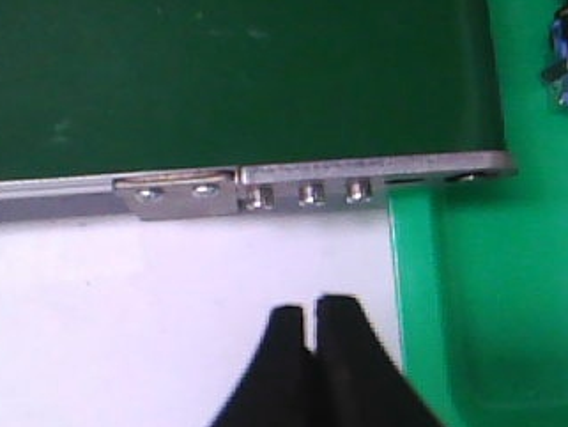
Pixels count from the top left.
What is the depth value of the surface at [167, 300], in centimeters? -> The depth is 30.1 centimeters.
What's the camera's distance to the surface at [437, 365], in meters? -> Close to 0.276 meters.
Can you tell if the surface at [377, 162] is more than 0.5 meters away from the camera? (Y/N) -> N
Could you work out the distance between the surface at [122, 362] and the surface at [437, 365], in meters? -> They're about 0.103 meters apart.
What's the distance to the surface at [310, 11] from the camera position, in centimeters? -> Looks like 24.6 centimeters.
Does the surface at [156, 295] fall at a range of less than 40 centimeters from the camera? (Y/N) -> Y
